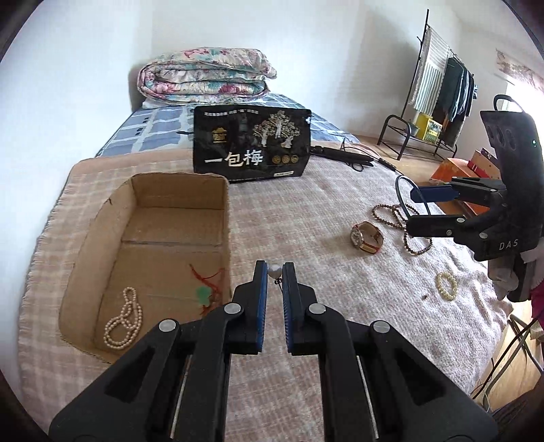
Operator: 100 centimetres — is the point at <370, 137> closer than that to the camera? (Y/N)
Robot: N.
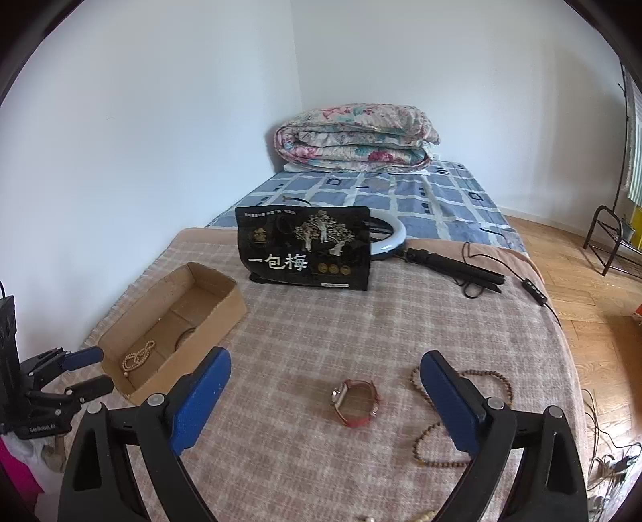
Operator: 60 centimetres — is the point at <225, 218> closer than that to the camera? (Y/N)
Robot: N.
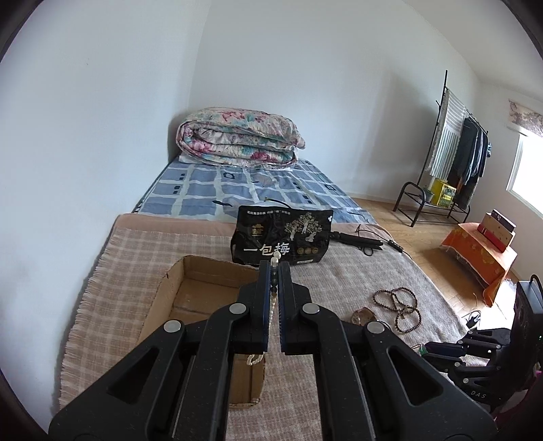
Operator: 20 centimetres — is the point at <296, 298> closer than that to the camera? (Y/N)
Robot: Y.
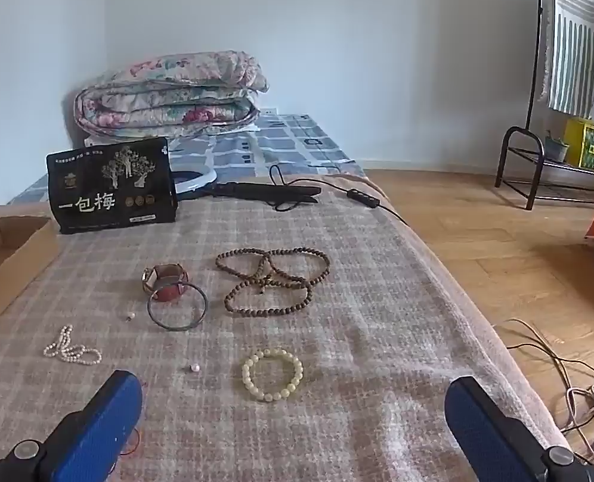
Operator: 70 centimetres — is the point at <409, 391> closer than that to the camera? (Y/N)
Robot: Y.
